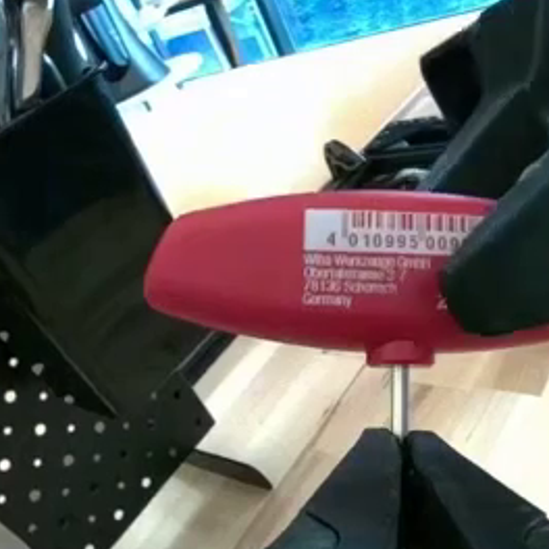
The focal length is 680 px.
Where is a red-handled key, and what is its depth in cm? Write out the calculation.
Location: (298, 269)
Endpoints: (397, 192), (397, 362)
Size in pixels = 362 - 192 = 170 px
Real size ≈ 2.6 cm
Depth = focal length × real size / size in pixels = 680 × 2.6 / 170 = 10.4 cm
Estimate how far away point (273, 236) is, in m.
0.10
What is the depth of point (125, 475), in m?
0.41
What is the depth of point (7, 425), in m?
0.35
